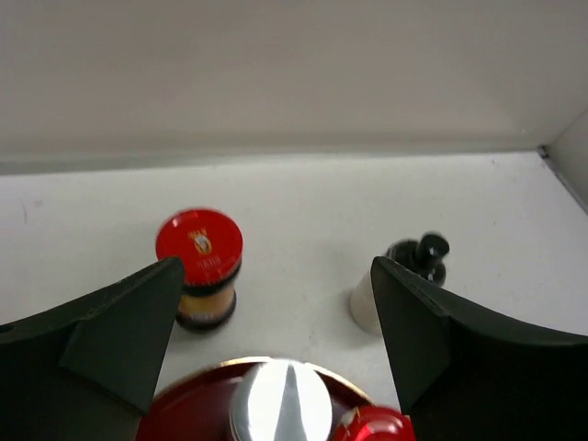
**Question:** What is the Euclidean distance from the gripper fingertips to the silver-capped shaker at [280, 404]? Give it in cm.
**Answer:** Around 10.0 cm, I'd say.

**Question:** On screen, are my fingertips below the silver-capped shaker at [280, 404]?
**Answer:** No.

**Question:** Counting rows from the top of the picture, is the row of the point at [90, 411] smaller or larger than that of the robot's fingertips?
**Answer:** The row number is larger for the point at [90, 411].

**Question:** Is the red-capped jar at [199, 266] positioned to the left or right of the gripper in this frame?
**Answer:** It's left for the red-capped jar at [199, 266].

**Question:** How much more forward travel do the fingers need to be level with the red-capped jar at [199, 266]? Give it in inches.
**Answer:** Still 2.4 in.

